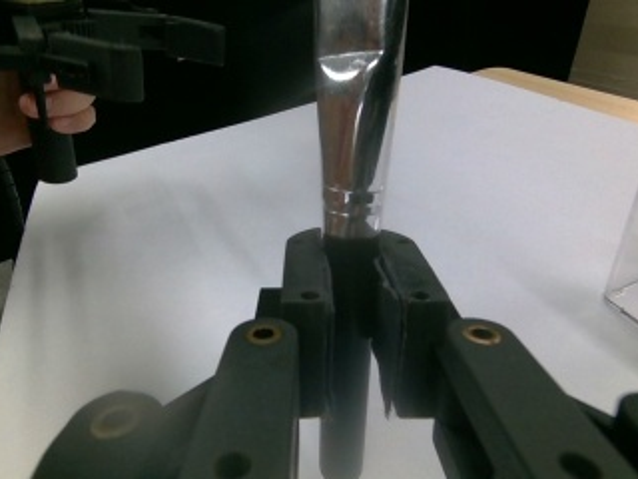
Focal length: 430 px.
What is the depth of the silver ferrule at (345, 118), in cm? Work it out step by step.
Real size ~ 1.2 cm
Edge pixels: (319, 118), (391, 118)
Size in pixels = 391 - 319 = 72 px
Distance from the camera = focal length * real size / size in pixels = 430 * 1.2 / 72 = 7.2 cm
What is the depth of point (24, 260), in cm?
32.1
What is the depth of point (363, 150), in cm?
7.4
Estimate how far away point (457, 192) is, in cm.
31.6
